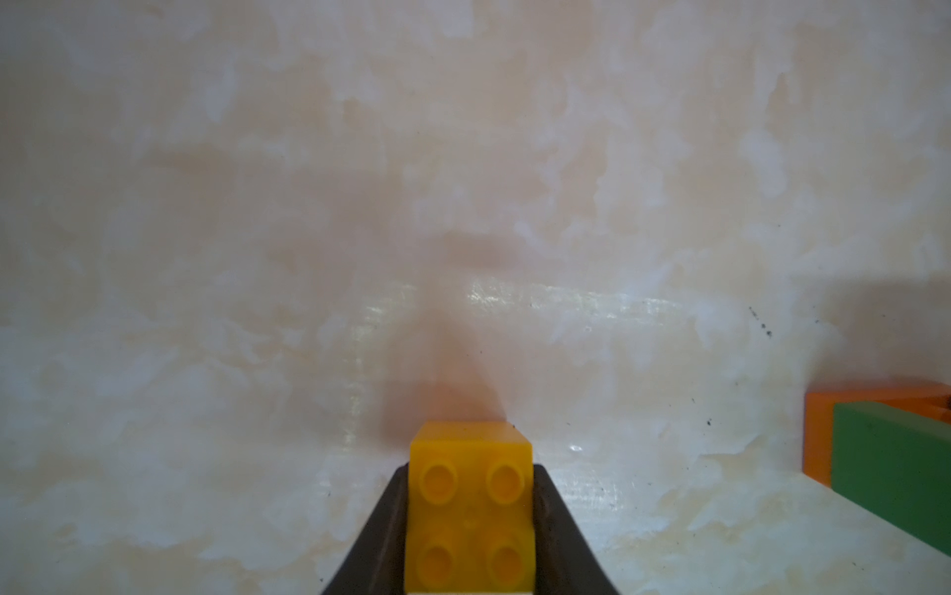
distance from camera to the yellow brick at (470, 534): 7.8 cm
